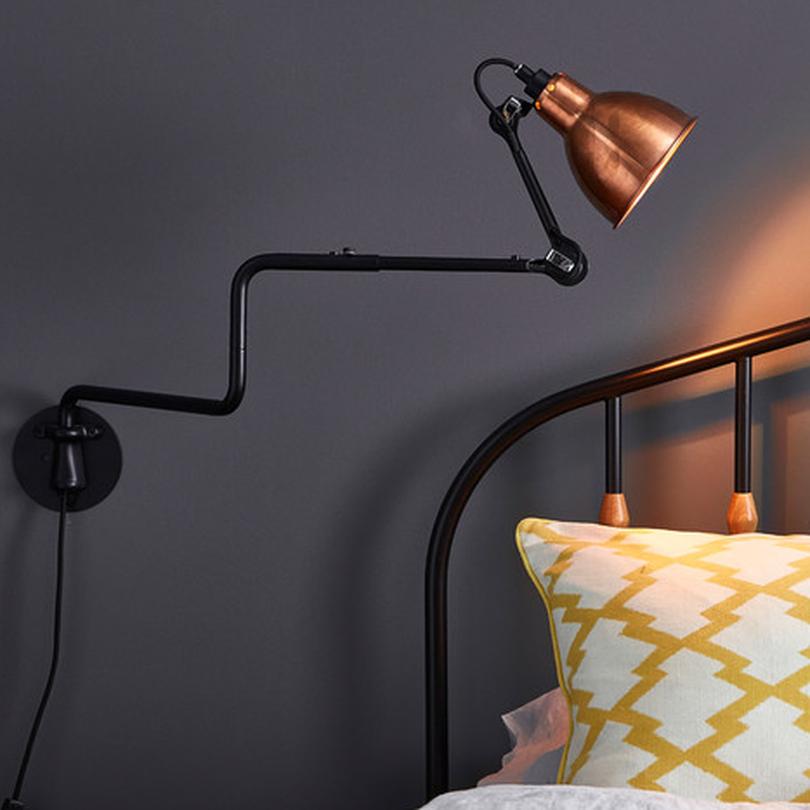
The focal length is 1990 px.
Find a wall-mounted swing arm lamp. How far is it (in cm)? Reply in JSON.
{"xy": [604, 176], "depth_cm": 171.9}
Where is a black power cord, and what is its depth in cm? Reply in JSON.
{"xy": [45, 696], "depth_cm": 189.6}
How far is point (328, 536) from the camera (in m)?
1.939
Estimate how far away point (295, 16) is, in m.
1.912
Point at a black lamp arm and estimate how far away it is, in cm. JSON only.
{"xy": [240, 320], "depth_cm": 180.8}
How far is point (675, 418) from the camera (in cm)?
195.5
